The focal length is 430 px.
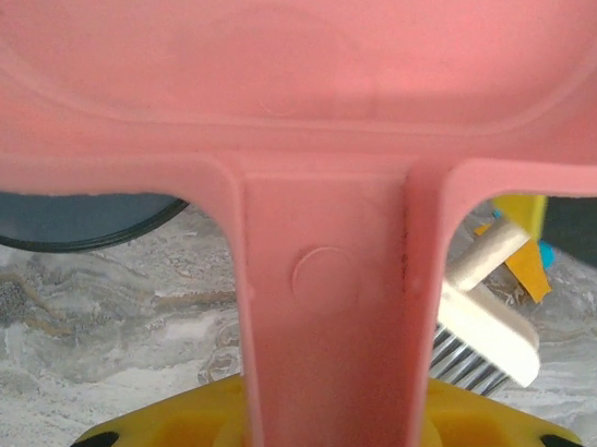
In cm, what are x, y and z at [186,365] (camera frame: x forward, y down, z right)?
(29.8, 9.8, -7.7)

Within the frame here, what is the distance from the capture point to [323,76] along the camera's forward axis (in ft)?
0.26

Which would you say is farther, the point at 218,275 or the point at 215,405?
the point at 218,275

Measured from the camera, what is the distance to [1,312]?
292 millimetres

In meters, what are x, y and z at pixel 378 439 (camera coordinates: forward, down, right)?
(0.060, 0.031, 0.011)

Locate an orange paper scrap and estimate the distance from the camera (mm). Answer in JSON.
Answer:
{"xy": [527, 264], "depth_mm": 349}

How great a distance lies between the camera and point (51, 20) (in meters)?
0.08

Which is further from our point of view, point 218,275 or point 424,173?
point 218,275

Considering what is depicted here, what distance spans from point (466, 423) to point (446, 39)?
6.7cm

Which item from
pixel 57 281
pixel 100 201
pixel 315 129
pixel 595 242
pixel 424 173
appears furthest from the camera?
pixel 57 281

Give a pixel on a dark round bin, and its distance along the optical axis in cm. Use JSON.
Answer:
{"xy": [76, 214], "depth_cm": 28.7}

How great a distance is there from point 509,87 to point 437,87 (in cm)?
1.4

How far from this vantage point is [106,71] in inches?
3.22

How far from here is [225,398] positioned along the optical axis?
0.237ft

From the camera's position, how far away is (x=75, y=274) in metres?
0.30

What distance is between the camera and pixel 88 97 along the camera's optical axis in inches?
3.22

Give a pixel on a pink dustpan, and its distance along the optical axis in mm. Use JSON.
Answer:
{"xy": [327, 297], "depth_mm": 56}

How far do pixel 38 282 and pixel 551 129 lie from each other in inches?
12.70

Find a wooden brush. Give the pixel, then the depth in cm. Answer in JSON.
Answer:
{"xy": [489, 315], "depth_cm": 26.4}

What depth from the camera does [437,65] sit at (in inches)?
3.13
